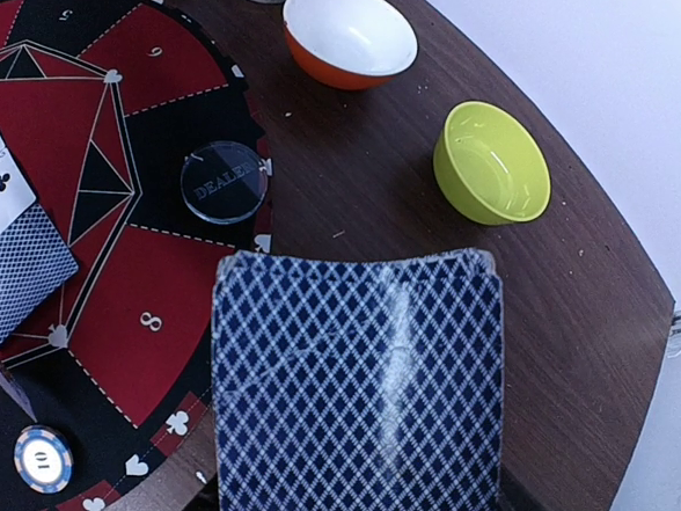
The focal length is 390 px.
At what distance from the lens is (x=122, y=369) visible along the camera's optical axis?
0.688 ft

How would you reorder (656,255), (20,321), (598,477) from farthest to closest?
(656,255) > (598,477) > (20,321)

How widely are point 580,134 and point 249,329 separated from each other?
49.9cm

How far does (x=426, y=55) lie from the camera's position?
0.39 meters

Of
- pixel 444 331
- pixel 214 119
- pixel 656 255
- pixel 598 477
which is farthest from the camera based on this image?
pixel 656 255

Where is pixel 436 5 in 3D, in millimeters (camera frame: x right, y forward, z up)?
(122, 430, 326)

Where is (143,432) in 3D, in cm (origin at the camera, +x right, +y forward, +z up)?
(-12.1, 20.2, -10.7)

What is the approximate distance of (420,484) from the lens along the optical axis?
0.07 meters

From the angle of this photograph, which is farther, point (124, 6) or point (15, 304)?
point (124, 6)

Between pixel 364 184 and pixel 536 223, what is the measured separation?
19.0 centimetres

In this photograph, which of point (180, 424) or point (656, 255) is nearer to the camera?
point (180, 424)

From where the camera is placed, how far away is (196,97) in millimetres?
279

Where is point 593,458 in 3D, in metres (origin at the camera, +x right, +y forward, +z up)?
(0.256, 0.306, -0.208)

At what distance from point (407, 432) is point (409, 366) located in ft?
0.04

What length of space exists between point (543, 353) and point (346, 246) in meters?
0.21

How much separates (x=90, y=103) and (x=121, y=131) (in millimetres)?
41

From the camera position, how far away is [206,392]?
0.22m

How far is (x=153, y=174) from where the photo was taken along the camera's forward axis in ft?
0.82

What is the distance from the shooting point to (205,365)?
228 millimetres

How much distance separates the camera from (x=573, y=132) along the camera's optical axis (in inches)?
16.57

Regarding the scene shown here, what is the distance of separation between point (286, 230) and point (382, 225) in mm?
75

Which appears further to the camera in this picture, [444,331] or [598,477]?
[598,477]

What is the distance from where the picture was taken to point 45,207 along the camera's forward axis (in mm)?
218
